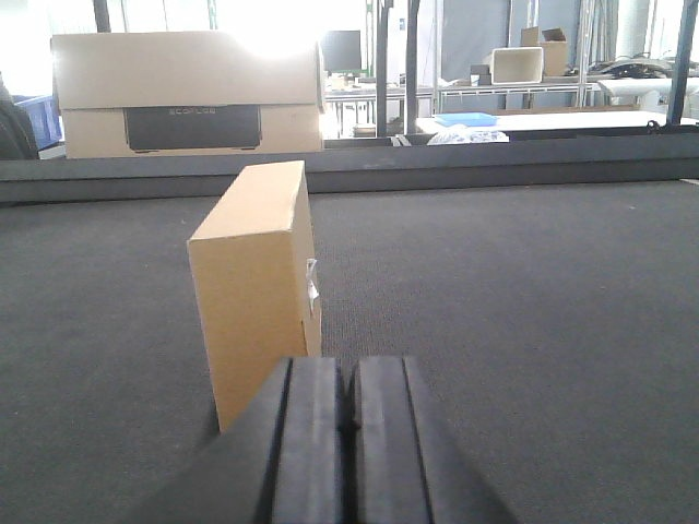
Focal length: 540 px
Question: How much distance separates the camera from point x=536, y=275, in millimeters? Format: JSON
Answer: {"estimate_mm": 602}

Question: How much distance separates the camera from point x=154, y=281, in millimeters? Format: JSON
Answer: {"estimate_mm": 636}

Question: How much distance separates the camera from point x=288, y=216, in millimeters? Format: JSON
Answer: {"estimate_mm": 324}

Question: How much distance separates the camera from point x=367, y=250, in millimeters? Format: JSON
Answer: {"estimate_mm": 702}

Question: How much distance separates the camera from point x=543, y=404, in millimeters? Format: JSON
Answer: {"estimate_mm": 380}

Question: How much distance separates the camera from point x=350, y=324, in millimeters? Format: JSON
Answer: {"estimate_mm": 506}

